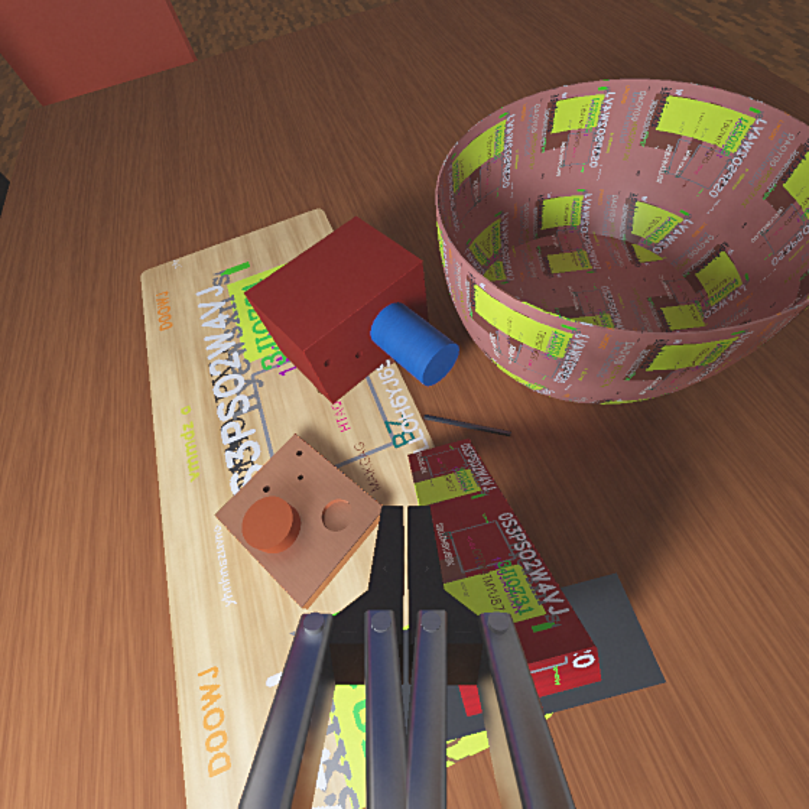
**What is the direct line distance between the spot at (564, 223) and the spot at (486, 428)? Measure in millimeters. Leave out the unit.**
222

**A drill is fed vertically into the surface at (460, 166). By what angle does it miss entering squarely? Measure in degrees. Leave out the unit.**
88

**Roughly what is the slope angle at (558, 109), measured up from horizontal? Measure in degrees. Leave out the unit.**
89

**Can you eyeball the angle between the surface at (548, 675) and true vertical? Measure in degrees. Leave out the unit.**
42

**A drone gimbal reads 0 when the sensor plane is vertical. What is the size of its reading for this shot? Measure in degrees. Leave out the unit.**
60

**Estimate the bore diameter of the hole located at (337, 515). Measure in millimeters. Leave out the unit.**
22

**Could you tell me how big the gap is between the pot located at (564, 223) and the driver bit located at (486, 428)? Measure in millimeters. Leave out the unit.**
35

